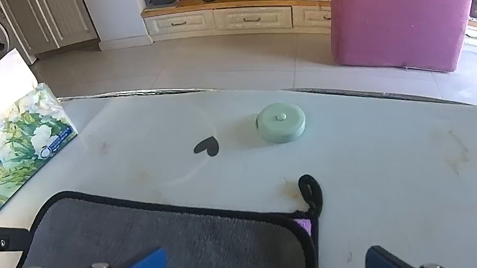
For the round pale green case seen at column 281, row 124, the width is 52mm.
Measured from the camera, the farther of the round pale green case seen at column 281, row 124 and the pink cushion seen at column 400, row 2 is the pink cushion.
